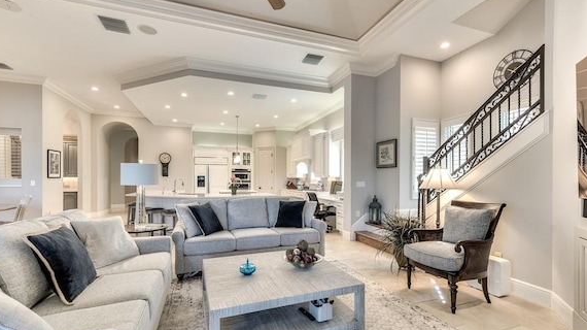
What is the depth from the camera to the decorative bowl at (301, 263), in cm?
236.5
